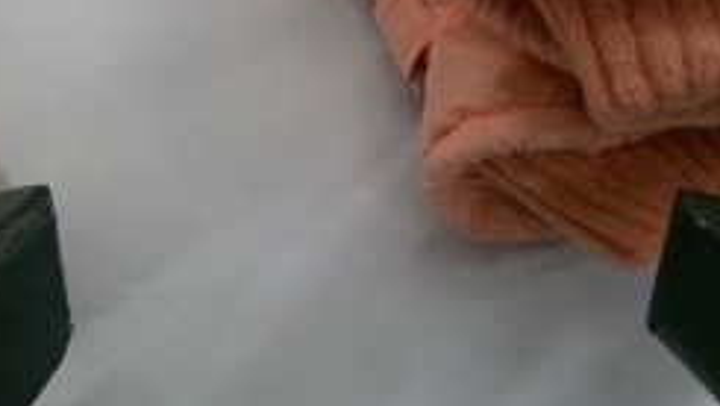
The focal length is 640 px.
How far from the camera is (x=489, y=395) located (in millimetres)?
136

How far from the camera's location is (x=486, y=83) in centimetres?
11.8

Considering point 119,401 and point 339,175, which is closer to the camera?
point 119,401

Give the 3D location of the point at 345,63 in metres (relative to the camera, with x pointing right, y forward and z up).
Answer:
(-0.004, 0.171, 0.037)

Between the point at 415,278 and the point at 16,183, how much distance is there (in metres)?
0.09

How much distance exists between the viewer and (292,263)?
14.2 cm

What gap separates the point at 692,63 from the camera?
0.10 meters

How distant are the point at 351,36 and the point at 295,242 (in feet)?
0.21

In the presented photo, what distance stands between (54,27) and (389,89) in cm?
8.8

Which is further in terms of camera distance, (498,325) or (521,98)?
(498,325)

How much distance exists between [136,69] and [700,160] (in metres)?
0.13

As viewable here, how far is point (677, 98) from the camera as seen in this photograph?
0.321 feet

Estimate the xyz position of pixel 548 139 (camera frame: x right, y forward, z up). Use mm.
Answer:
(32, 114, 11)

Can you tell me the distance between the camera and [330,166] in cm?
15.5

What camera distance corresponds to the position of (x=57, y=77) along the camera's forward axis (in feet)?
0.51

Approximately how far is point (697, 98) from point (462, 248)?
0.212 ft

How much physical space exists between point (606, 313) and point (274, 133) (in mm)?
89

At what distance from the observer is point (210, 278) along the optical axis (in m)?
0.14

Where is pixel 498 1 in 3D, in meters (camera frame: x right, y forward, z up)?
(0.023, 0.112, 0.034)

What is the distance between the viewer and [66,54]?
157mm

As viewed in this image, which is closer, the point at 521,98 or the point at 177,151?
the point at 521,98
